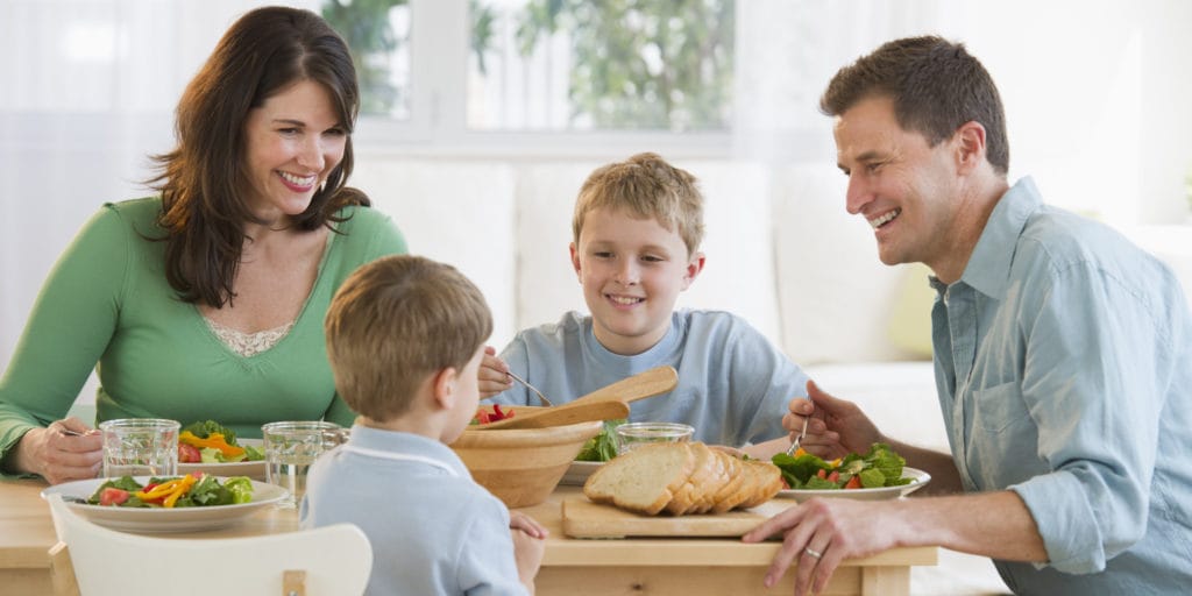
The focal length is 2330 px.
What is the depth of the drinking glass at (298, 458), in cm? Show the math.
Endpoints: (295, 421), (295, 508)
Physical span: about 9.6 cm
Apparent span = 508 - 421 = 87 px
Distance from the camera = focal length * physical span / apparent span = 2330 * 9.6 / 87 = 257.1 cm
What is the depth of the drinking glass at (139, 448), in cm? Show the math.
Endpoints: (101, 448), (178, 448)
Physical span: about 8.4 cm
Apparent span = 178 - 101 = 77 px
Distance from the camera = focal length * physical span / apparent span = 2330 * 8.4 / 77 = 254.2 cm
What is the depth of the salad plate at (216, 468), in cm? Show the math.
Endpoints: (178, 463), (266, 470)
Physical span: about 10.0 cm
Apparent span = sqrt((266 - 178)^2 + (470 - 463)^2) = 88 px
Distance from the camera = focal length * physical span / apparent span = 2330 * 10.0 / 88 = 264.8 cm
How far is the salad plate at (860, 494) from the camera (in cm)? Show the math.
Endpoints: (783, 498), (926, 472)
Physical span: about 16.0 cm
Apparent span = sqrt((926 - 783)^2 + (498 - 472)^2) = 145 px
Distance from the camera = focal length * physical span / apparent span = 2330 * 16.0 / 145 = 257.1 cm
